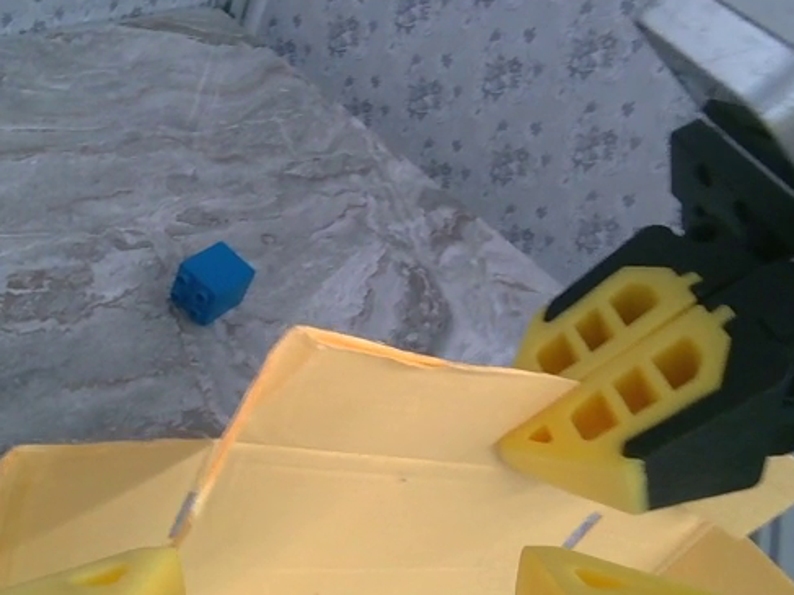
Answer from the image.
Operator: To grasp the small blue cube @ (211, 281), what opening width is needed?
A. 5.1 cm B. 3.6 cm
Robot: A
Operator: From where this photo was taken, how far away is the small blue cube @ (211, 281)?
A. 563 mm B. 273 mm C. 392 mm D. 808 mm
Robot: C
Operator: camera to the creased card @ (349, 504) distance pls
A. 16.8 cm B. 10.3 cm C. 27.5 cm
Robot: A
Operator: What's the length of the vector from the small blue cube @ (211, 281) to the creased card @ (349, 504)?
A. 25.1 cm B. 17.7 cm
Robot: A
